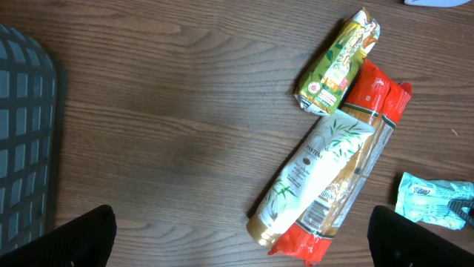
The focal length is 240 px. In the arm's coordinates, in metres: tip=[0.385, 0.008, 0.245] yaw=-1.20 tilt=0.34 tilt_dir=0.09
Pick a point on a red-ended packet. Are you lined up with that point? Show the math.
Red-ended packet: at (379, 97)
Spot straight below the gripper: (220, 135)
Gap right in the picture ~ 0.202 m
Gap up in the picture ~ 0.054 m
Picture right, in the arm's axes = (cos(yaw), sin(yaw)) = (cos(-1.20), sin(-1.20)) = (0.362, -0.932)
Picture up, in the arm's axes = (-sin(yaw), cos(yaw)) = (0.932, 0.362)
Move = gap right * picture right + gap up * picture up = 0.202 * (0.362, -0.932) + 0.054 * (0.932, 0.362) = (0.123, -0.169) m
Target = tip + move = (0.385, 0.008) + (0.123, -0.169) = (0.508, -0.161) m
Length of the move = sqrt(0.123**2 + (-0.169)**2) = 0.209 m
Lined up (within 0.02 m)? 0.209 >= 0.02, so no
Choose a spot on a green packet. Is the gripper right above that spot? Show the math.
Green packet: at (328, 77)
Spot straight below the gripper: (220, 135)
Gap right in the picture ~ 0.134 m
Gap up in the picture ~ 0.079 m
Picture right, in the arm's axes = (cos(yaw), sin(yaw)) = (cos(-1.20), sin(-1.20)) = (0.362, -0.932)
Picture up, in the arm's axes = (-sin(yaw), cos(yaw)) = (0.932, 0.362)
Move = gap right * picture right + gap up * picture up = 0.134 * (0.362, -0.932) + 0.079 * (0.932, 0.362) = (0.122, -0.096) m
Target = tip + move = (0.385, 0.008) + (0.122, -0.096) = (0.507, -0.088) m
Length of the move = sqrt(0.122**2 + (-0.096)**2) = 0.155 m
Lined up (within 0.02 m)? 0.155 >= 0.02, so no
